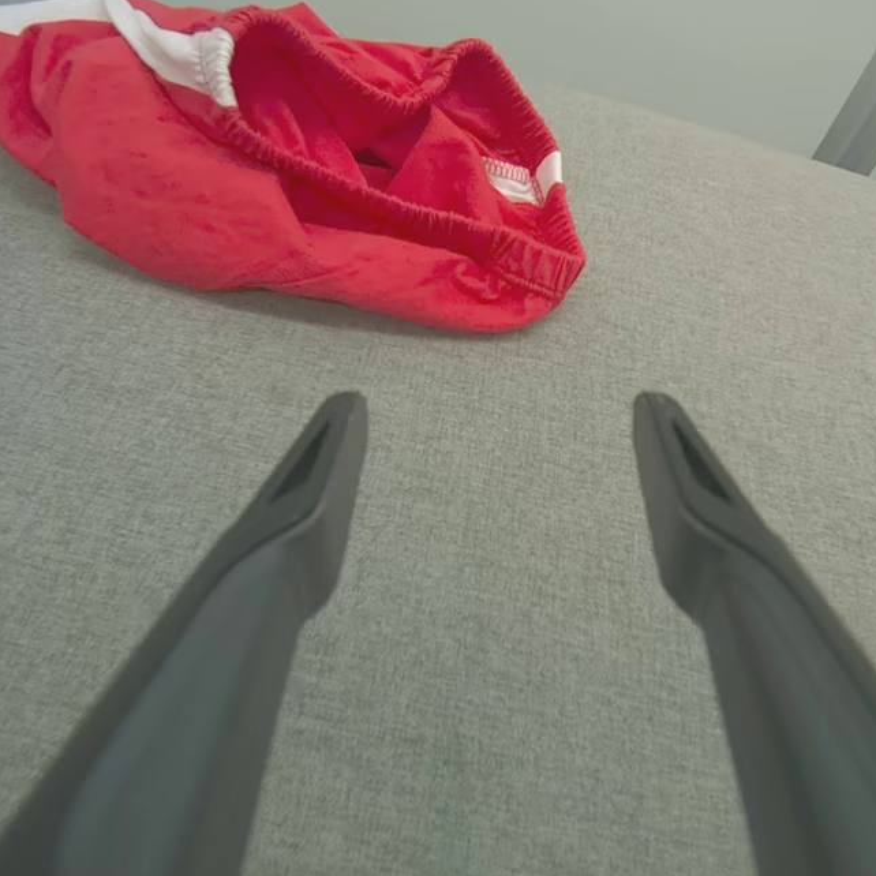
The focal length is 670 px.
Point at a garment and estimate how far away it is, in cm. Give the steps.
Location: (299, 161)
Opposite edges: (241, 287), (284, 9)
Size in pixels = sqrt((284 - 241)^2 + (287 - 9)^2) = 281 px
True size: about 9.3 cm
Distance from the camera = focal length * true size / size in pixels = 670 * 9.3 / 281 = 22.2 cm
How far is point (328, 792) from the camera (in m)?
0.153
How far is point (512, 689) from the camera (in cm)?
17.1
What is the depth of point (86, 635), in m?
0.160
